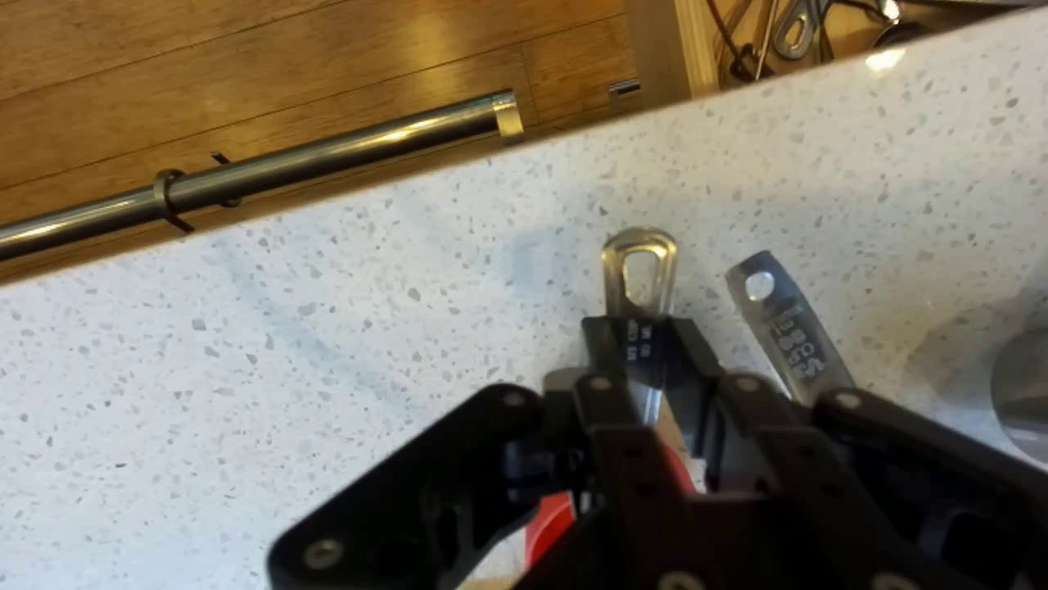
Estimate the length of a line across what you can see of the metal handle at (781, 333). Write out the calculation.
True size ≈ 1.8 cm
Opposite edges: (761, 346), (814, 314)
Size in the image = √((814 − 761)² + (346 − 314)²) = 62 px
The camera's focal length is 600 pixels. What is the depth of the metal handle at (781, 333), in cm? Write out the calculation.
Depth = focal length × true size / size in the image = 600 × 1.8 / 62 = 17.4 cm
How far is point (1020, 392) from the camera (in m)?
0.202
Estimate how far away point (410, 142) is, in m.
0.262
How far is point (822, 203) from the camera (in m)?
0.200
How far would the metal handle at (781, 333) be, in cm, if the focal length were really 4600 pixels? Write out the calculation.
Depth = focal length × true size / size in the image = 4600 × 1.8 / 62 = 133.5 cm
